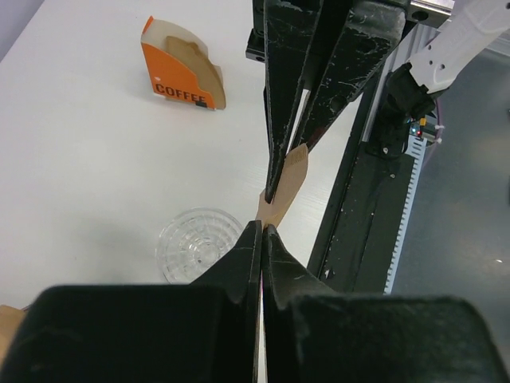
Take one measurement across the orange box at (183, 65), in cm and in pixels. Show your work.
Physical size ~ 13.9 cm
Edge pixels: (143, 53), (220, 76)
Size in pixels = sqrt((220 - 143)**2 + (76 - 53)**2) = 80 px
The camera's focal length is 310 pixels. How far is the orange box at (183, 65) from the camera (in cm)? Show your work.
Depth = focal length * physical size / size in pixels = 310 * 13.9 / 80 = 53.9 cm
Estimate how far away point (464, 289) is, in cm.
56.7
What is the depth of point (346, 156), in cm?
62.2
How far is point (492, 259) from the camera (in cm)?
58.4
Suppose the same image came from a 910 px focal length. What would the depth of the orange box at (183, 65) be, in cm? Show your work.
Depth = focal length * physical size / size in pixels = 910 * 13.9 / 80 = 158.1 cm
